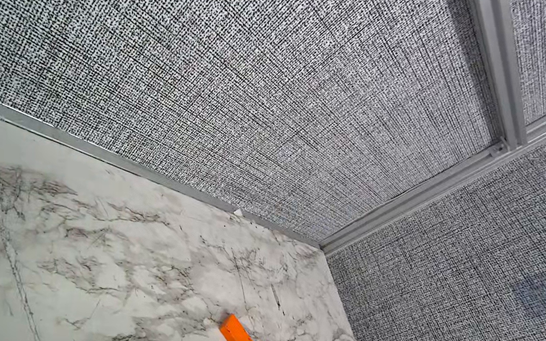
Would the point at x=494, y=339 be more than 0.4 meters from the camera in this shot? Yes.
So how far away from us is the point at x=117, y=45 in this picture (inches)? Along the camera's viewing axis, the point at x=117, y=45 is 14.9 inches out.
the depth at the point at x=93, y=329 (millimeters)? The depth of the point at x=93, y=329 is 294 millimeters.
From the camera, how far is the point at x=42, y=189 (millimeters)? From the lens, the point at x=42, y=189 is about 327 millimeters away.
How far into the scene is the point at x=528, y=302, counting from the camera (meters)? The distance from the camera to the point at x=528, y=302 is 0.686 meters.
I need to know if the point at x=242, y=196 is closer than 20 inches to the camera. No.
